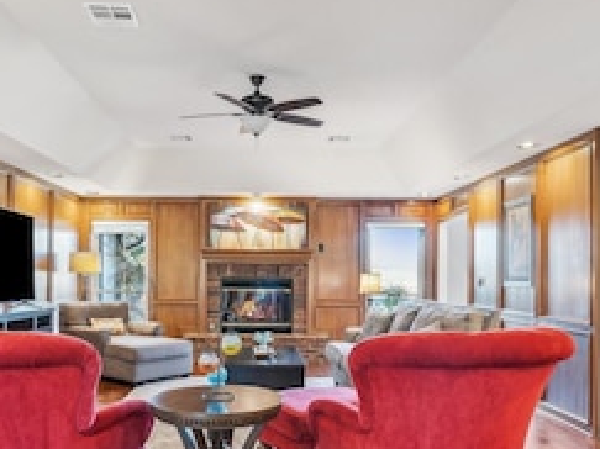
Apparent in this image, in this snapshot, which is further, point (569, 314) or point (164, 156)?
point (164, 156)

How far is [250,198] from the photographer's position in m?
9.37

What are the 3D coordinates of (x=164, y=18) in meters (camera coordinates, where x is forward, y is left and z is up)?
(3.82, 0.89, 1.30)

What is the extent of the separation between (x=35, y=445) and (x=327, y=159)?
6.48m

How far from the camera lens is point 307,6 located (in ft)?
12.1

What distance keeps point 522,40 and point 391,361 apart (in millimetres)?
2561

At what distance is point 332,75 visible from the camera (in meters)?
5.05

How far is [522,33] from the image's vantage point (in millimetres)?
3962

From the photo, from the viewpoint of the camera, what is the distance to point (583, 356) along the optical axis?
523 centimetres

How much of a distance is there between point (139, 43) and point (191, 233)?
5.29 meters

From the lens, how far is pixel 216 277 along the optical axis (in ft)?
30.5

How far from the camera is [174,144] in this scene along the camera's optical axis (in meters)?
7.93

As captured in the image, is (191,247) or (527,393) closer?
(527,393)

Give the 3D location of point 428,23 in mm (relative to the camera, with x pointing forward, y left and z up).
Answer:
(4018, -803, 1289)

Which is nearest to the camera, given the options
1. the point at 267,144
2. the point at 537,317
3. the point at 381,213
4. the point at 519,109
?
the point at 519,109

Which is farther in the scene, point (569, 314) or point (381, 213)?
point (381, 213)

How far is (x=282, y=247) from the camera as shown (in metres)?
9.34

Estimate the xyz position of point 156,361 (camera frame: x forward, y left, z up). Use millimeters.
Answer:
(6784, 1704, -1613)

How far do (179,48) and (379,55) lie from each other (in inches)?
58.8

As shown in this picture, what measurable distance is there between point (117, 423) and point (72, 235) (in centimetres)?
684

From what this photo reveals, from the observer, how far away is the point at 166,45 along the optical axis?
4.31m

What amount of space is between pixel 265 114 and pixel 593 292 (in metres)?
3.07

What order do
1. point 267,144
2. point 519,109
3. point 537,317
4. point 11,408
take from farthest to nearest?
1. point 267,144
2. point 537,317
3. point 519,109
4. point 11,408
